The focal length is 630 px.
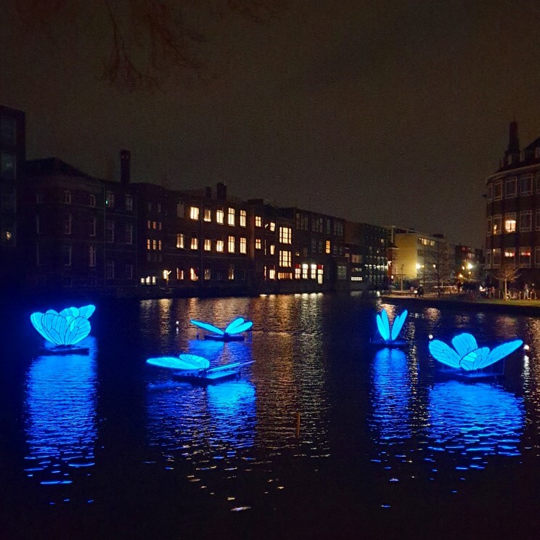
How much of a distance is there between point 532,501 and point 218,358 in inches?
565

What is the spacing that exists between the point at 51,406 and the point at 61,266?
5218 centimetres

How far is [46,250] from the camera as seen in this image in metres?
63.7

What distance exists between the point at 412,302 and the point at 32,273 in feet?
123

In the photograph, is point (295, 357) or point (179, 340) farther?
point (179, 340)

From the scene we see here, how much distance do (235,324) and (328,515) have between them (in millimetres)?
20094

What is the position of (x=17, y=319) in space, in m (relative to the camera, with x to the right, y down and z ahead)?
(-14.87, 2.93, 37.19)

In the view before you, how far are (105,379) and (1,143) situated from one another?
49.6m

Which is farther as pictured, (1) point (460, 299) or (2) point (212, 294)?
(2) point (212, 294)

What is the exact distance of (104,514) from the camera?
7742 mm

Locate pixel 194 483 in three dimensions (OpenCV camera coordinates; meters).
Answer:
(-1.05, 2.99, 8.83)

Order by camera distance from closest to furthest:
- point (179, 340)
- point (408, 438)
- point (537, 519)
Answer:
1. point (537, 519)
2. point (408, 438)
3. point (179, 340)

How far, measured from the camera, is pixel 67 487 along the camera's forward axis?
8664 millimetres

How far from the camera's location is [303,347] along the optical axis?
25188 millimetres

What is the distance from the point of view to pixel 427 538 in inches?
280

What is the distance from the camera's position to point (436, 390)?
1602 cm

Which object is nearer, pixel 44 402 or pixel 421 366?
pixel 44 402

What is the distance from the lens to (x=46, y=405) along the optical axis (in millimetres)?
13758

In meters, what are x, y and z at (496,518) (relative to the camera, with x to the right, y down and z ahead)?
(2.76, 3.02, 7.67)

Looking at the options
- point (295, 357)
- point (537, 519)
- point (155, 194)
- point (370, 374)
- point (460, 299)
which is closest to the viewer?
point (537, 519)

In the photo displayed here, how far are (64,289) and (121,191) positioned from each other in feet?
48.2

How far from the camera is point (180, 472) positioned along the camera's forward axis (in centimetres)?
929

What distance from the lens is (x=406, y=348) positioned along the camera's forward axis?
82.9 ft
